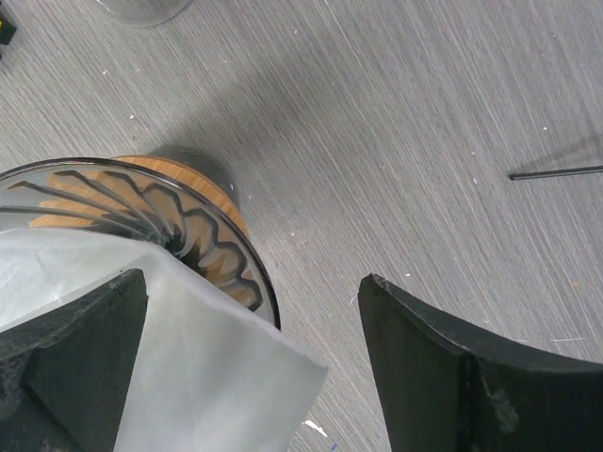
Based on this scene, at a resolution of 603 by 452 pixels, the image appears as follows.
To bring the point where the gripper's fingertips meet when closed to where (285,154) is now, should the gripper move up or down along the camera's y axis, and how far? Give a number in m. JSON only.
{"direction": "up", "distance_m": 0.073}

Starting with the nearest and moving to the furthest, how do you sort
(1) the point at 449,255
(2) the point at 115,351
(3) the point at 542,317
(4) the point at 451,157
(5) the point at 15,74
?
(2) the point at 115,351
(5) the point at 15,74
(4) the point at 451,157
(1) the point at 449,255
(3) the point at 542,317

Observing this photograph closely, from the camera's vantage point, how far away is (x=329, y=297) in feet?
1.129

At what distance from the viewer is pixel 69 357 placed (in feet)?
0.274

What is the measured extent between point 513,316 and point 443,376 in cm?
33.3

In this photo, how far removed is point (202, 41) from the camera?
280 millimetres

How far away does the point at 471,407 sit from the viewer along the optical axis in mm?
75

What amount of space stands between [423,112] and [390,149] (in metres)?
0.036

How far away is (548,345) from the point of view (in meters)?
0.388

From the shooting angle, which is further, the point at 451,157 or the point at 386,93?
the point at 451,157

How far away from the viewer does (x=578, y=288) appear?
0.376m

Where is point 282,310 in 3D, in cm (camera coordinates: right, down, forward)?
(-1.7, 7.1, 34.1)

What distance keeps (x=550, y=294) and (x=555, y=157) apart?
0.119 meters

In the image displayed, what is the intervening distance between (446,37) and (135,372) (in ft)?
0.986

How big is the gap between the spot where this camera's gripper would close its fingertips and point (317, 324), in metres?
0.214

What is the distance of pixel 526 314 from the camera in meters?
0.376

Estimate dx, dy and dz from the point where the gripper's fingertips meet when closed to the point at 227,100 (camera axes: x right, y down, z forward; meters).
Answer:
(-0.036, -0.111, 0.145)

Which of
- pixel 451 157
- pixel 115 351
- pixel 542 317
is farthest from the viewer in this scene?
pixel 542 317

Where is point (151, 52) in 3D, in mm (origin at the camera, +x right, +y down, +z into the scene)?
(-105, -122, 276)

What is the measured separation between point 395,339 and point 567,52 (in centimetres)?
31.2

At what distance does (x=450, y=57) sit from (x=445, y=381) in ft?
0.932

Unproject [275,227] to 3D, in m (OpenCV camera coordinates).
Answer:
(-0.021, 0.001, 0.322)

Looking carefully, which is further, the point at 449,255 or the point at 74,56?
the point at 449,255

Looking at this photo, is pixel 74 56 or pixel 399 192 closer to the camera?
pixel 74 56

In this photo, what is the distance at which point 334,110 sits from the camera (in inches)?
12.06

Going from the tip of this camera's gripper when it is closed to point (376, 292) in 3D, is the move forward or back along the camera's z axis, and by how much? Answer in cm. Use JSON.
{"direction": "back", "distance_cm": 1.9}
